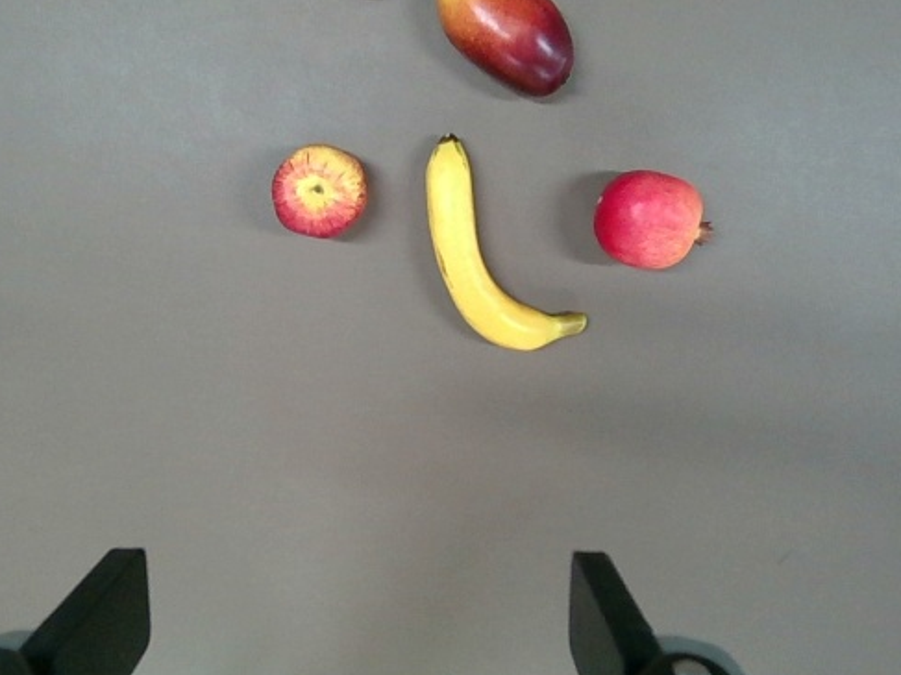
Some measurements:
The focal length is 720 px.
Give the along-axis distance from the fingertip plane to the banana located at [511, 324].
~0.412 meters
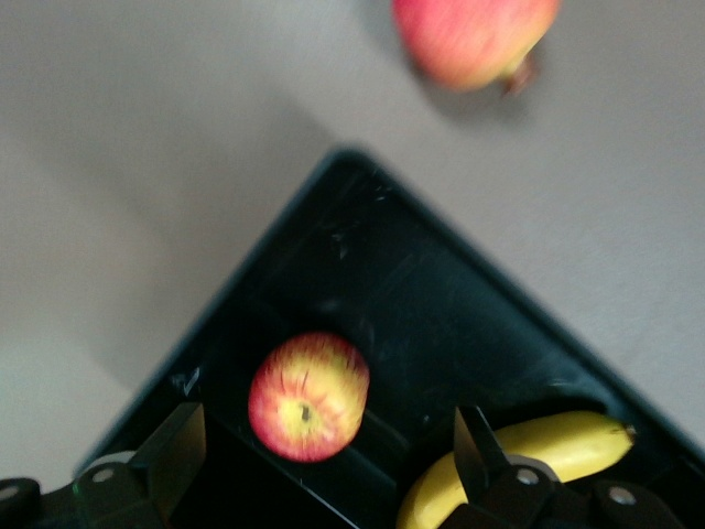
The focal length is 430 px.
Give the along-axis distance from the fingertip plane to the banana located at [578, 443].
~0.098 meters
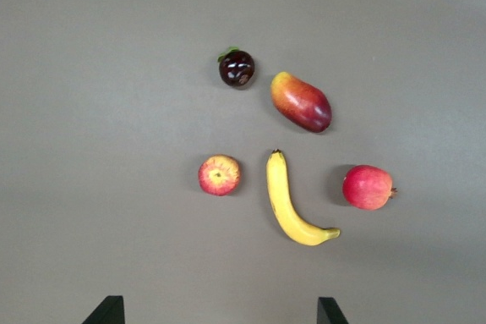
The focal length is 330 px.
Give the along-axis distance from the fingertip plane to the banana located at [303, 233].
~0.410 meters
